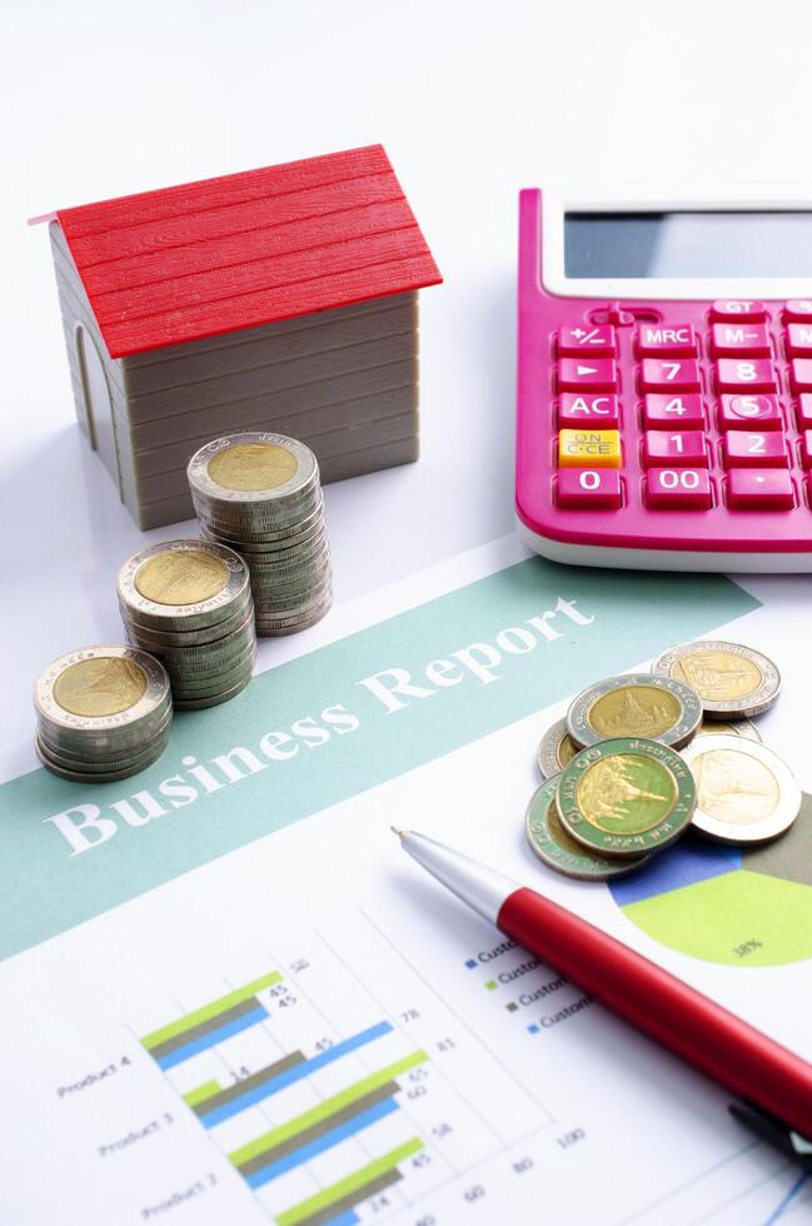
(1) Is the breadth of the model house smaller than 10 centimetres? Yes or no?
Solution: yes
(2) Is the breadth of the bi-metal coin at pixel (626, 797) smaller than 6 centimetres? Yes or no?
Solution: yes
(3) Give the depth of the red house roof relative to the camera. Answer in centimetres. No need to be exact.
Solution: 48
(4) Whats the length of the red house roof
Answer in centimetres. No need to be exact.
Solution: 7
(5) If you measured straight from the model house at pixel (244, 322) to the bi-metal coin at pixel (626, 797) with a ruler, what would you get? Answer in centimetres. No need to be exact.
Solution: 13
